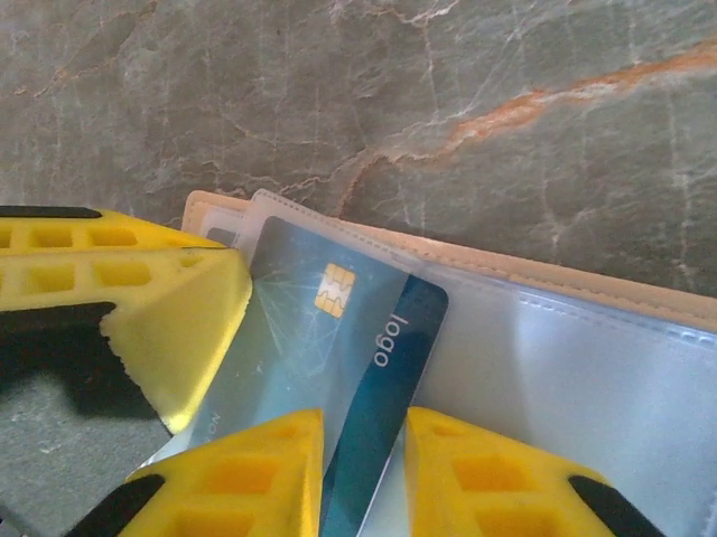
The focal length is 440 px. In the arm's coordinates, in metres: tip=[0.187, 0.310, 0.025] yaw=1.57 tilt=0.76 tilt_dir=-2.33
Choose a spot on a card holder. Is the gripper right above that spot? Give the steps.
Card holder: at (583, 382)
Where the gripper would land: (369, 427)
Error right in the image ≈ 0.041 m
Error up in the image ≈ 0.014 m
Image right, in the arm's axes = (cos(yaw), sin(yaw)) = (cos(1.57), sin(1.57)) = (0.001, 1.000)
Image up, in the arm's axes = (-sin(yaw), cos(yaw)) = (-1.000, 0.001)
Move = error right × image right + error up × image up = 0.041 × (0.001, 1.000) + 0.014 × (-1.000, 0.001) = (-0.014, 0.041) m
Target = tip + move = (0.187, 0.310) + (-0.014, 0.041) = (0.173, 0.351) m
Distance to move = √((-0.014)² + 0.041²) = 0.043 m
Lined up (within 0.02 m)? 0.043 ≥ 0.02, so no
